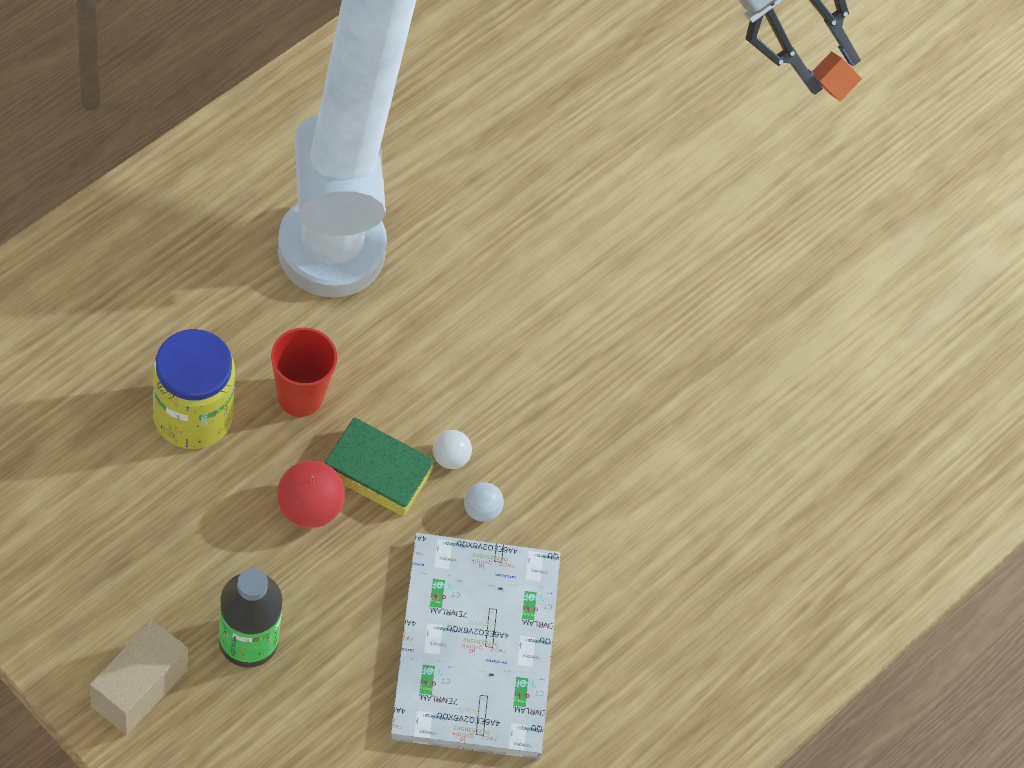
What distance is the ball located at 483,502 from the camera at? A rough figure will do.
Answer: 9 feet
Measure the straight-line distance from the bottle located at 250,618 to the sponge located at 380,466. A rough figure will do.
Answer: 1 foot
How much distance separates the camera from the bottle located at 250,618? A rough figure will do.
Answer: 9 feet
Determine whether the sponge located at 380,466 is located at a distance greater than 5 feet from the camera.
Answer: yes
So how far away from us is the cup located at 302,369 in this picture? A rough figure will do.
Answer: 10 feet
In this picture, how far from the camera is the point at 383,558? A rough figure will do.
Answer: 9 feet
